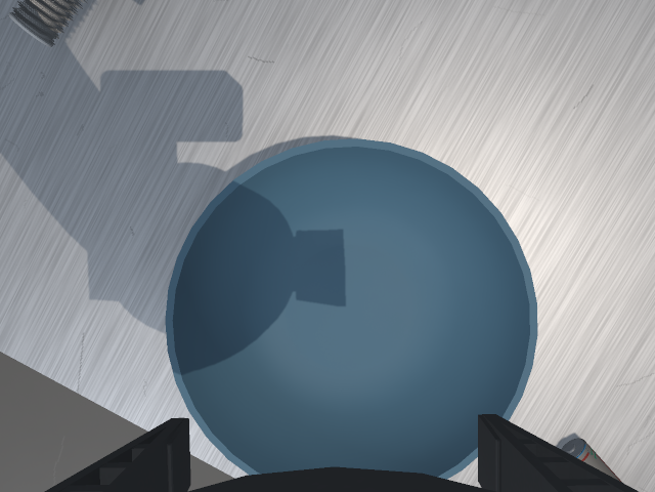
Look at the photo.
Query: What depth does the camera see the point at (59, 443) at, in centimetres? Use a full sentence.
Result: The point at (59, 443) is at a depth of 28.3 cm.
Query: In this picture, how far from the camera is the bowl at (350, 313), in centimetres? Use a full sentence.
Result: The depth of the bowl at (350, 313) is 26.9 cm.
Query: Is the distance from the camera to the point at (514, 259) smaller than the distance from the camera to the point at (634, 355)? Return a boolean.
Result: true
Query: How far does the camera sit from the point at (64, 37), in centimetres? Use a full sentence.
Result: From where the picture was taken, the point at (64, 37) is about 26.5 cm away.
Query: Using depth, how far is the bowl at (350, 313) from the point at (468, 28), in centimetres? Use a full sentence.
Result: Taking depth into account, the bowl at (350, 313) and the point at (468, 28) are 13.8 cm apart.
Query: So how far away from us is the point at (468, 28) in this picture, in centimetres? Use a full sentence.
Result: The depth of the point at (468, 28) is 26.1 cm.
